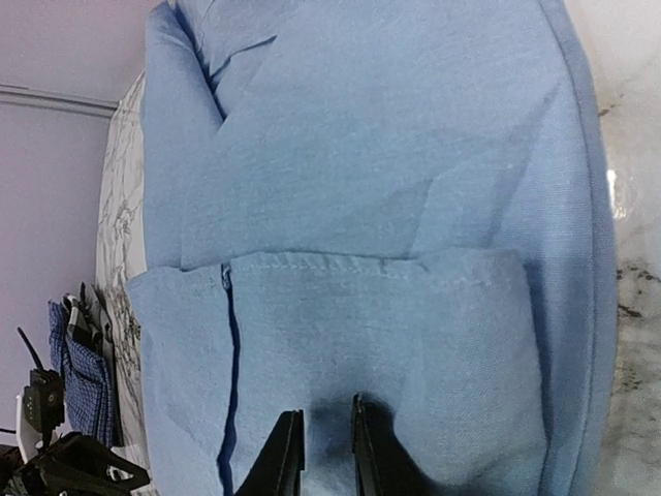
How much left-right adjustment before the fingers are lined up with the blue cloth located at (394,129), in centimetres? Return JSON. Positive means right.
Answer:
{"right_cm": 1.9}
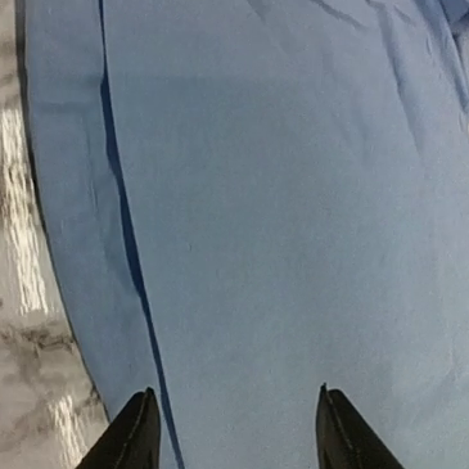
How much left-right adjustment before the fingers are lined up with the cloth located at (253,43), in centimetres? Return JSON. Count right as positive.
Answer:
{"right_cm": 0.9}
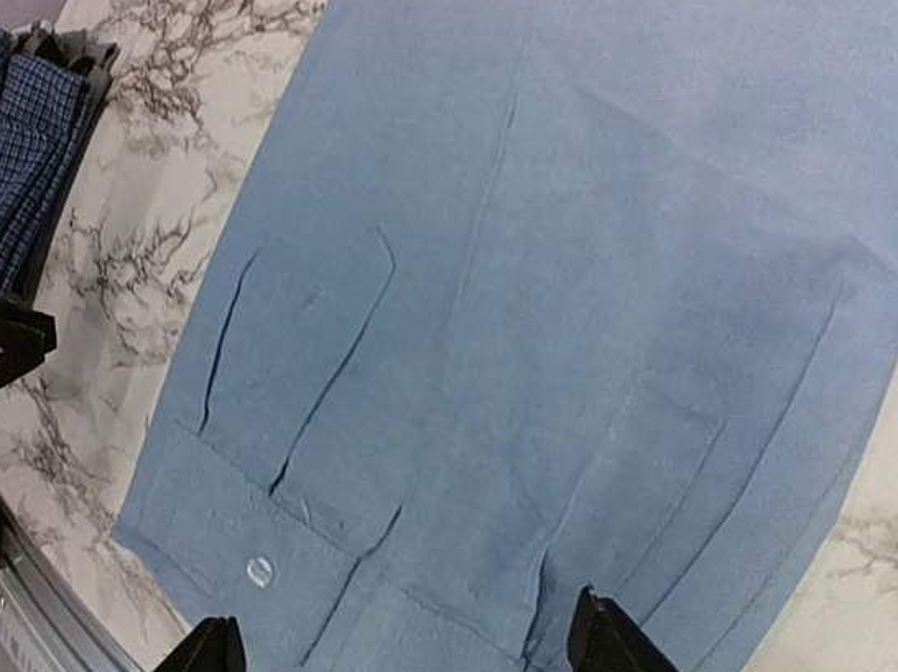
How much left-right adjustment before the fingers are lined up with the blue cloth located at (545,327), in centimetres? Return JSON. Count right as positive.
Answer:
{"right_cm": 4.9}
